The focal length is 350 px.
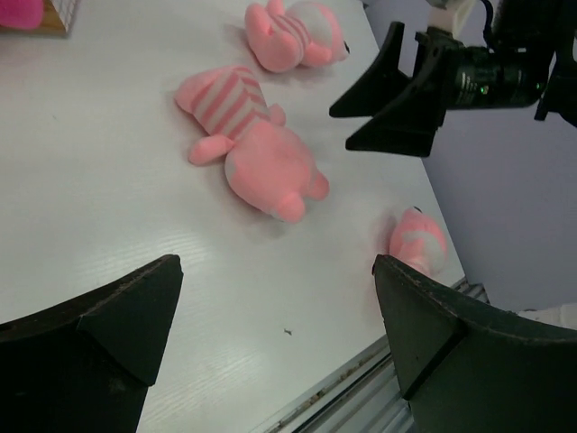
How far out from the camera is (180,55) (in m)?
0.43

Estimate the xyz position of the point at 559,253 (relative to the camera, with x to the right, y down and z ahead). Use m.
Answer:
(0.543, 0.064, 0.706)

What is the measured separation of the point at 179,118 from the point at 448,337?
0.39 metres

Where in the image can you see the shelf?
(59, 13)

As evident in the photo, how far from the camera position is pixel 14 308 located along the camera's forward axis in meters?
0.26

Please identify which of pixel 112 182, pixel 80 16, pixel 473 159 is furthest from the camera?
pixel 473 159

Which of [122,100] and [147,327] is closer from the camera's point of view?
[147,327]

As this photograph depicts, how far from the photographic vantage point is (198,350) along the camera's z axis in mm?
341

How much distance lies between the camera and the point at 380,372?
503 millimetres

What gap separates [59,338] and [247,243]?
0.35 m

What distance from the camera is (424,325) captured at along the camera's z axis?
0.308ft

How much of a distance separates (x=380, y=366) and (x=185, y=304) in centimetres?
31.5

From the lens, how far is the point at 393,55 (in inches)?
15.25

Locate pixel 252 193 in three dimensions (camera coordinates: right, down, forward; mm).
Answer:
(-42, -31, 391)

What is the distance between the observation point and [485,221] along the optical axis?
0.79 meters

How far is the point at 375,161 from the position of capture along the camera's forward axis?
2.198 feet

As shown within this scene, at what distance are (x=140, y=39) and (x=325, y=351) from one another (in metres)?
0.44

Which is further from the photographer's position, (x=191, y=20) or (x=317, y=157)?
(x=317, y=157)
